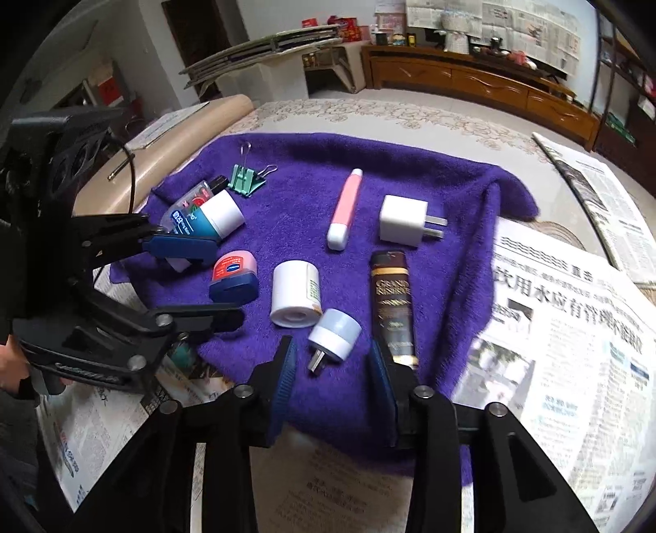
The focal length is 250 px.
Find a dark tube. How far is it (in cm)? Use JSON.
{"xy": [390, 283], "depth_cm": 14.5}
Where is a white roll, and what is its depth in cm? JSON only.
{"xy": [294, 291], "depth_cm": 13.3}
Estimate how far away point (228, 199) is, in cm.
18.4
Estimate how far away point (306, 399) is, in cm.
12.5
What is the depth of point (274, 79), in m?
1.04
